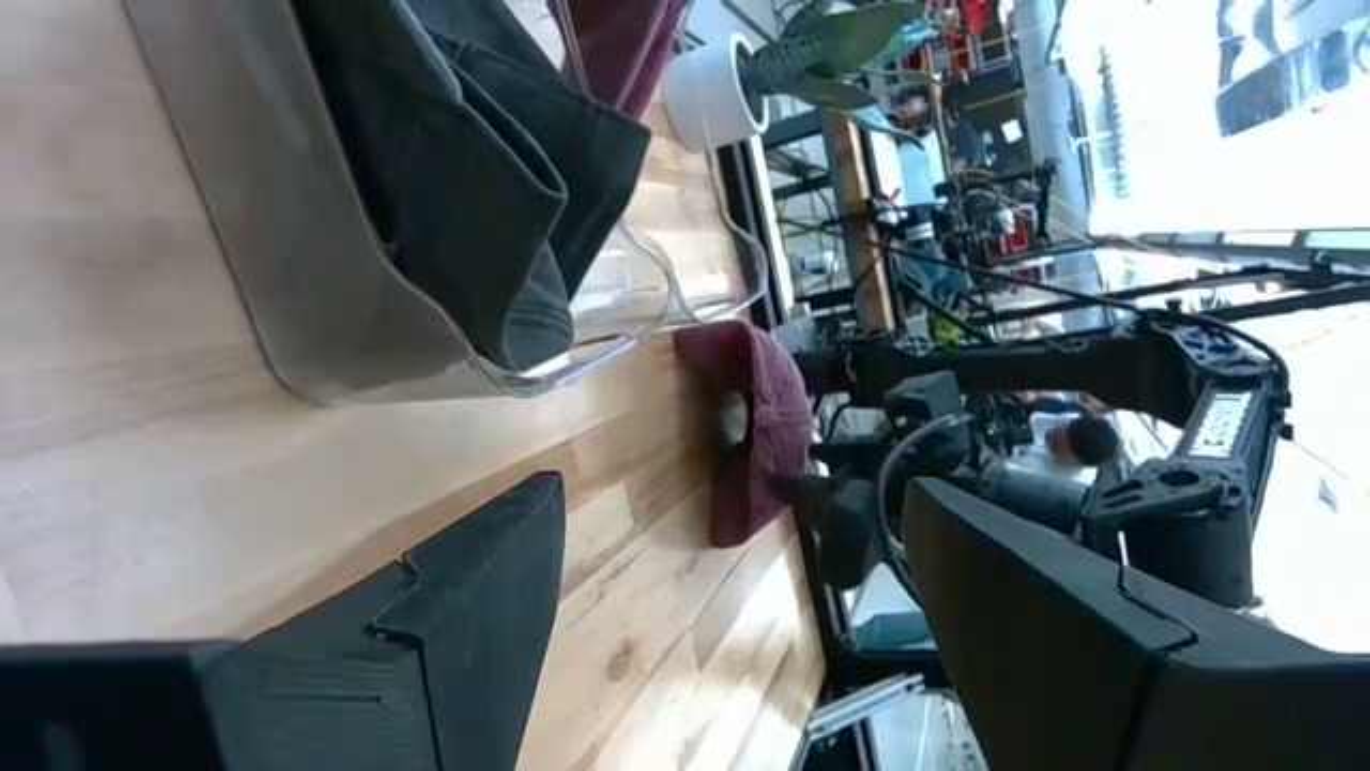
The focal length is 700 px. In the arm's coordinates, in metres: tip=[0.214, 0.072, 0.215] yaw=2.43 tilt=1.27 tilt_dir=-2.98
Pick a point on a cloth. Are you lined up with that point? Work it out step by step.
Cloth: at (497, 161)
Going straight down, the gripper lands at: (29, 612)
Error right in the image: about 0.013 m
Error up in the image: about 0.123 m
Image right, in the arm's axes = (cos(yaw), sin(yaw)) = (cos(2.43), sin(2.43)) = (-0.757, 0.653)
Image up, in the arm's axes = (-sin(yaw), cos(yaw)) = (-0.653, -0.757)
Move = error right * image right + error up * image up = 0.013 * (-0.757, 0.653) + 0.123 * (-0.653, -0.757) = (-0.090, -0.085) m
Target = tip + move = (0.214, 0.072) + (-0.090, -0.085) = (0.124, -0.013) m
Distance to move = sqrt((-0.090)^2 + (-0.085)^2) = 0.124 m
Lined up (within 0.02 m)? 0.124 >= 0.02, so no
